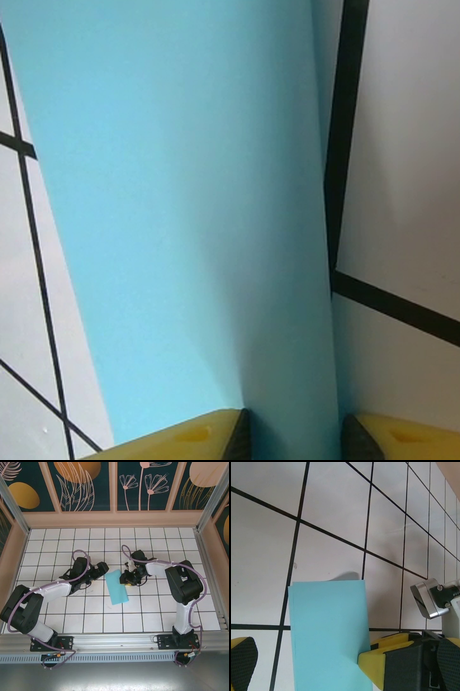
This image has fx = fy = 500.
[request] What's the z-distance of the paper plane seen at (x=184, y=193) from the camera?
[reply] 9.6 cm.
[request] Which direction, left or right, aligns the end effector with the paper plane seen at (x=184, y=193)?
[reply] Left.
[request] Does the hand have to go higher or lower in its camera image to point at the paper plane seen at (x=184, y=193)?
[reply] Up.
